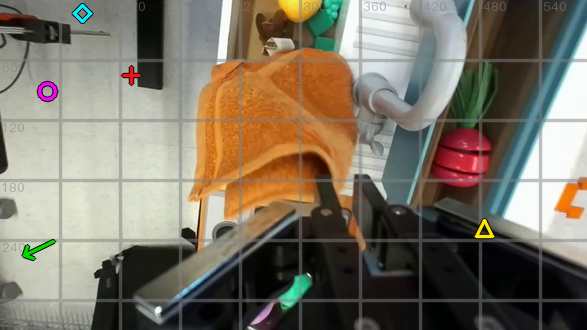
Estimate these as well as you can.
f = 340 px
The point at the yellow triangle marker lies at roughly 4 inches from the camera.
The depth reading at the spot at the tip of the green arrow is 48 inches.
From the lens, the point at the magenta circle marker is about 40 inches away.
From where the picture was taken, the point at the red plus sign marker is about 39 inches away.
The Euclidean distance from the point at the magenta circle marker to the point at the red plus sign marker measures 10 inches.
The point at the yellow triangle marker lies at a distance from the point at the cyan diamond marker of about 45 inches.
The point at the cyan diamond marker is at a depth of 37 inches.
